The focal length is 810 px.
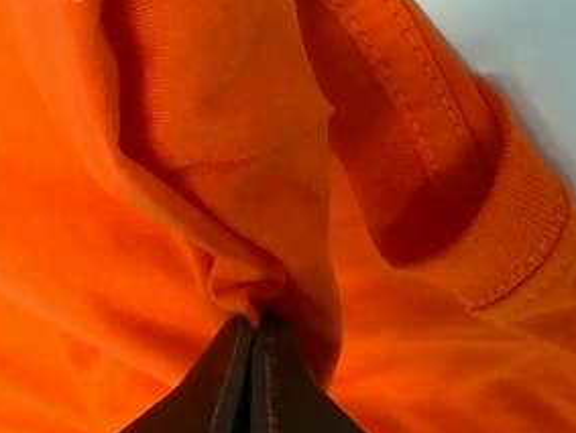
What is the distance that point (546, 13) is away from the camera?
147 mm

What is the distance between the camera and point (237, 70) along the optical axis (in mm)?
138

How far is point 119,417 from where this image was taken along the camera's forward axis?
28.9cm

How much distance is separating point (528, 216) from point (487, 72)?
0.030 metres

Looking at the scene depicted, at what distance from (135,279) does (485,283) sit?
0.080m

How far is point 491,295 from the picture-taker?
6.69 inches

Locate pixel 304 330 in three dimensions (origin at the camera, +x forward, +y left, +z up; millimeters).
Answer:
(149, -3, -21)

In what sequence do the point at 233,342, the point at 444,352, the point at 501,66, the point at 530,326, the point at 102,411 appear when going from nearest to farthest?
the point at 233,342
the point at 501,66
the point at 530,326
the point at 444,352
the point at 102,411

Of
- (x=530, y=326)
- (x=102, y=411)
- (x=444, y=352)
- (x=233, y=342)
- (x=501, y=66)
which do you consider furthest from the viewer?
(x=102, y=411)

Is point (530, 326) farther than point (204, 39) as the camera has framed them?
Yes

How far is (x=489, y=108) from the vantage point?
0.526ft

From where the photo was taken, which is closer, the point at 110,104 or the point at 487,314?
the point at 110,104

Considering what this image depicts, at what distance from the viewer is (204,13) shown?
0.438 ft

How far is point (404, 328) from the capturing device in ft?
0.679

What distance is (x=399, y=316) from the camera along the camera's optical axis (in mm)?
204

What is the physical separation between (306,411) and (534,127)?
0.302 ft

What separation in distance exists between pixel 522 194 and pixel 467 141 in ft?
0.050

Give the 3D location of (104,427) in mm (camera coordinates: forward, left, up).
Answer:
(298, 68, -79)

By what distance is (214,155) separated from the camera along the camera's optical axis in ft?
0.467

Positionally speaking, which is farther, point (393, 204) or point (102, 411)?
point (102, 411)

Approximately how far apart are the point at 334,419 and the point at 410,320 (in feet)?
0.372

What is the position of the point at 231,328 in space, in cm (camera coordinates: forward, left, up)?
(13.5, 1.0, -1.9)

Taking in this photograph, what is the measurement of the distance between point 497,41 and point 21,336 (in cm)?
20.7
